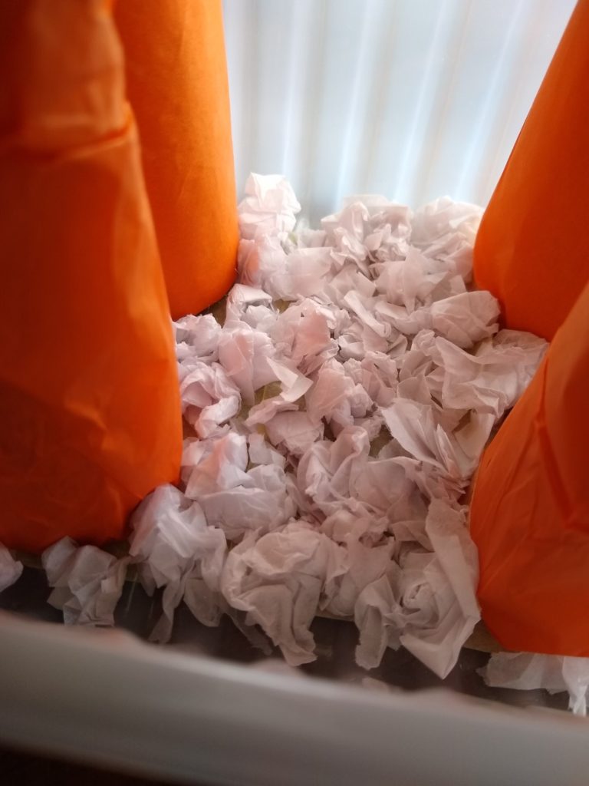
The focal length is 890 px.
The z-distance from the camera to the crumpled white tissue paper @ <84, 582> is 14 in.
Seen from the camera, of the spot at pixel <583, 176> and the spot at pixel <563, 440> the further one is the spot at pixel <583, 176>.
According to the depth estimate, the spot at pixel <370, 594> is 14 in from the camera.
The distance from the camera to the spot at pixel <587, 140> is 15 in.
